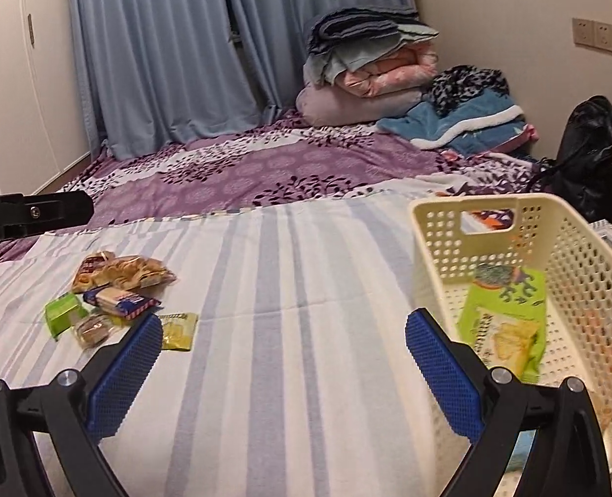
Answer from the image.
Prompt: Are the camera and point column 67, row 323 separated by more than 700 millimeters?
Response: No

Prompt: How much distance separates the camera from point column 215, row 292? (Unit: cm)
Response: 36.9

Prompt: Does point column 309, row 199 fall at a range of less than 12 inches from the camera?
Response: No

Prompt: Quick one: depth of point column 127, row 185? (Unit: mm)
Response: 1014

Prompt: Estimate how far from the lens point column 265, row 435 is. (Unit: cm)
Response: 20.6

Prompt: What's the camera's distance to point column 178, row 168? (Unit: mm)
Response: 1084

